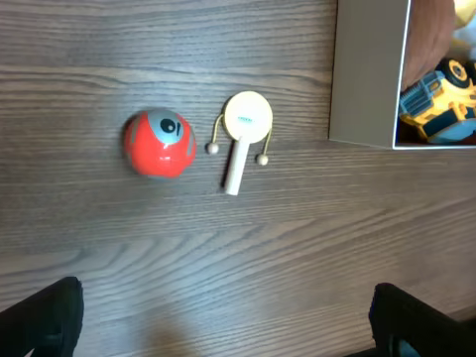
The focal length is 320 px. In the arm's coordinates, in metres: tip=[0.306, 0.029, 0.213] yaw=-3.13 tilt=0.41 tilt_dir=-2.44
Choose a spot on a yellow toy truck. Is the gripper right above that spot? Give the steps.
Yellow toy truck: pixel (452, 99)
Where the gripper would land: (157, 179)
Offset right in the image ≈ 0.266 m
Offset up in the image ≈ 0.069 m
Image right, in the arm's axes = (cos(yaw), sin(yaw)) = (cos(-3.13), sin(-3.13)) = (-1.000, -0.012)
Image up, in the arm's axes = (-sin(yaw), cos(yaw)) = (0.012, -1.000)
Move = offset right × image right + offset up × image up = 0.266 × (-1.000, -0.012) + 0.069 × (0.012, -1.000) = (-0.265, -0.072) m
Target = tip + move = (0.306, 0.029) + (-0.265, -0.072) = (0.041, -0.043) m
Length of the move = √((-0.265)² + (-0.072)²) = 0.275 m
Lined up (within 0.02 m)? 0.275 ≥ 0.02, so no
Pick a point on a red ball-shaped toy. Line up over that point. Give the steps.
Red ball-shaped toy: pixel (160, 142)
Where the gripper would land: (157, 179)
Offset right in the image ≈ 0.001 m
Offset up in the image ≈ 0.031 m
Image right, in the arm's axes = (cos(yaw), sin(yaw)) = (cos(-3.13), sin(-3.13)) = (-1.000, -0.012)
Image up, in the arm's axes = (-sin(yaw), cos(yaw)) = (0.012, -1.000)
Move = offset right × image right + offset up × image up = 0.001 × (-1.000, -0.012) + 0.031 × (0.012, -1.000) = (-0.001, -0.031) m
Target = tip + move = (0.306, 0.029) + (-0.001, -0.031) = (0.305, -0.002) m
Length of the move = √((-0.001)² + (-0.031)²) = 0.031 m
Already lined up (within 0.02 m)? 0.031 ≥ 0.02, so no
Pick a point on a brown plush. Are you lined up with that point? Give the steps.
Brown plush: pixel (439, 20)
Where the gripper would land: (157, 179)
Offset right in the image ≈ 0.246 m
Offset up in the image ≈ 0.136 m
Image right, in the arm's axes = (cos(yaw), sin(yaw)) = (cos(-3.13), sin(-3.13)) = (-1.000, -0.012)
Image up, in the arm's axes = (-sin(yaw), cos(yaw)) = (0.012, -1.000)
Move = offset right × image right + offset up × image up = 0.246 × (-1.000, -0.012) + 0.136 × (0.012, -1.000) = (-0.244, -0.139) m
Target = tip + move = (0.306, 0.029) + (-0.244, -0.139) = (0.062, -0.110) m
Length of the move = √((-0.244)² + (-0.139)²) = 0.281 m
Lined up (within 0.02 m)? 0.281 ≥ 0.02, so no
